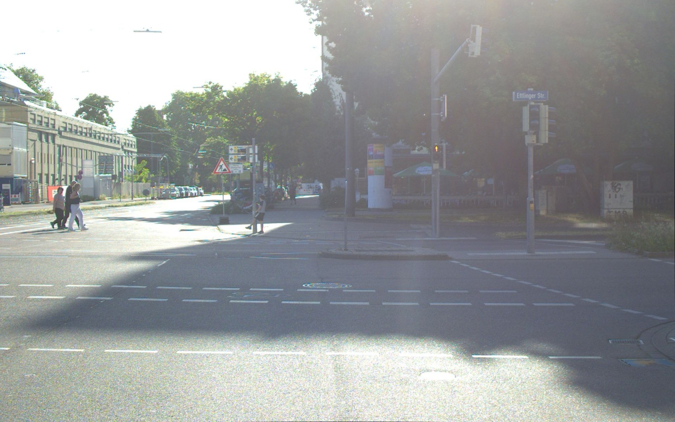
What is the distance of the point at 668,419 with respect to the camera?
8526 mm

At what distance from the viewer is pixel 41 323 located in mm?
13713

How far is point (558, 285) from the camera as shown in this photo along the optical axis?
19.3 meters

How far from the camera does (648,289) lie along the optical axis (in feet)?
60.8

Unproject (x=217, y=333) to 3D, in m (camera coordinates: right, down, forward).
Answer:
(-1.27, 1.36, 13.03)

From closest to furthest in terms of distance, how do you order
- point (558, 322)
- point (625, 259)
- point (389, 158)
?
point (558, 322)
point (625, 259)
point (389, 158)

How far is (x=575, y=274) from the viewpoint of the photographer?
835 inches

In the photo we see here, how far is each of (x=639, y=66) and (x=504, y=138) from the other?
23.5 ft

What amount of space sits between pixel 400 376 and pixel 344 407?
161 cm

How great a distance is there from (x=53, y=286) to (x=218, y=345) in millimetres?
6948

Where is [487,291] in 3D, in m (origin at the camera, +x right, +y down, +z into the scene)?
(2.32, 1.29, 18.35)

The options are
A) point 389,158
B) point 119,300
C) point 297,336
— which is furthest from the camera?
point 389,158

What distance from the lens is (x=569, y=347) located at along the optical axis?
40.5 ft

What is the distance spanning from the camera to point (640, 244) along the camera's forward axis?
25.7 m

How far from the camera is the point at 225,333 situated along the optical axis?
1305cm

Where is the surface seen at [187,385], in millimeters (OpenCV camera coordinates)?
(-1170, 1407, 9522)

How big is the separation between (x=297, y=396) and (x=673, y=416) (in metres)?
2.76

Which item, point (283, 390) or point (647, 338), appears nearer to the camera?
point (283, 390)

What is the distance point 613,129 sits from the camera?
46300mm

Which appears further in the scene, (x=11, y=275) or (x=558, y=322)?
(x=11, y=275)

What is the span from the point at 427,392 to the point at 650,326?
5.48 meters

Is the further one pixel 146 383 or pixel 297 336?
pixel 297 336

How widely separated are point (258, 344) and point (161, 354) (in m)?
1.15
